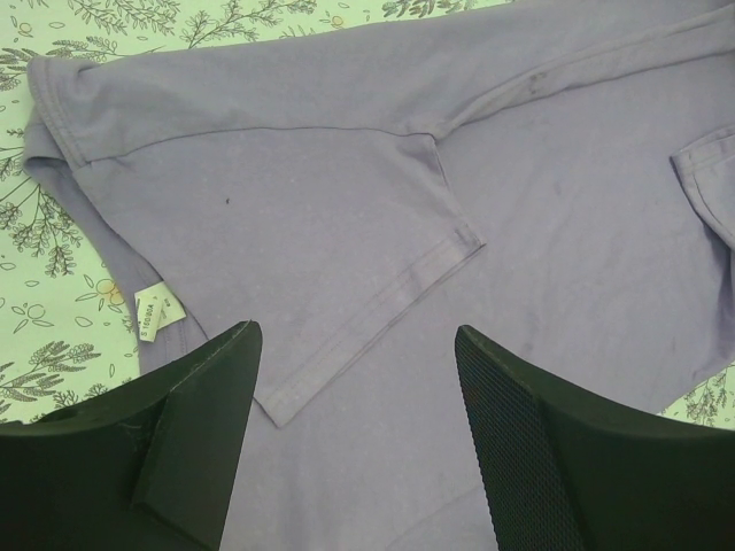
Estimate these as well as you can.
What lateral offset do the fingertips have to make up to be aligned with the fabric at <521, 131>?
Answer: 5.1 inches to the right
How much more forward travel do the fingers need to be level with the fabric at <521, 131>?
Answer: 9.4 inches
